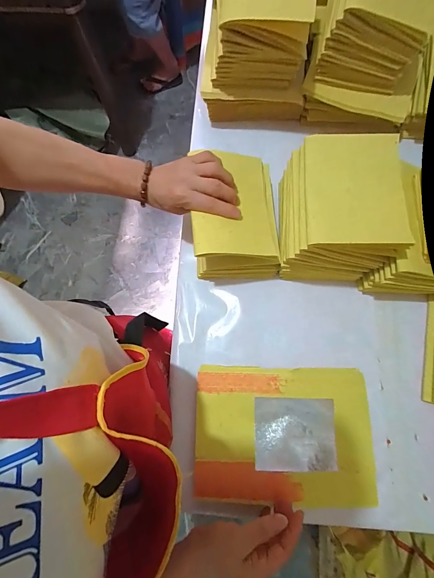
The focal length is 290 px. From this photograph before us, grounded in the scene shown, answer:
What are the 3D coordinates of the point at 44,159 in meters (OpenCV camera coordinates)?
(-0.193, -0.145, 0.328)

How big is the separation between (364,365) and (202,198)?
321 mm

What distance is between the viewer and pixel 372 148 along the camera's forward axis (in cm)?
36.4

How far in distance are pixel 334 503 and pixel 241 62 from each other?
0.60 m

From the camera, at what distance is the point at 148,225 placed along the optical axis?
1.48 metres

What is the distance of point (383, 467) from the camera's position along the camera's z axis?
38.3 centimetres

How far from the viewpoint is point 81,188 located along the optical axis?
359 millimetres

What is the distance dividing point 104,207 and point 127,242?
0.755 feet

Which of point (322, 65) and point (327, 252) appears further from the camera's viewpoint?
point (322, 65)

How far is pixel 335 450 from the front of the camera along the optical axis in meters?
0.38

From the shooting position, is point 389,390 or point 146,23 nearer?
point 389,390

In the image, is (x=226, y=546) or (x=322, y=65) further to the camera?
(x=322, y=65)

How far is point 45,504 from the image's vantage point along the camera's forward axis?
0.15m

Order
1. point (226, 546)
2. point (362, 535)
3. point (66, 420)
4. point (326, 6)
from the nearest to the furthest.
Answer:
point (66, 420), point (226, 546), point (326, 6), point (362, 535)

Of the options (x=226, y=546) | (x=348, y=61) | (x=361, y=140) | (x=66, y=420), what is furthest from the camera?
(x=348, y=61)

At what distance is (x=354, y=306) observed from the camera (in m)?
0.44

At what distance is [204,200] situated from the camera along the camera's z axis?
14.25 inches

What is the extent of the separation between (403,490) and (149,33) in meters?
1.87

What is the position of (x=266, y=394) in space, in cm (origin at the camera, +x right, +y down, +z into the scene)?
(6.5, 13.9, 38.4)

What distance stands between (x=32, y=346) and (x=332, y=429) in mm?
371

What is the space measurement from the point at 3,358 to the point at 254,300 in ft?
1.12

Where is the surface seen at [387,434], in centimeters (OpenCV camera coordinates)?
(23.1, 19.7, 39.5)

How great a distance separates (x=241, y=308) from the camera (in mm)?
446
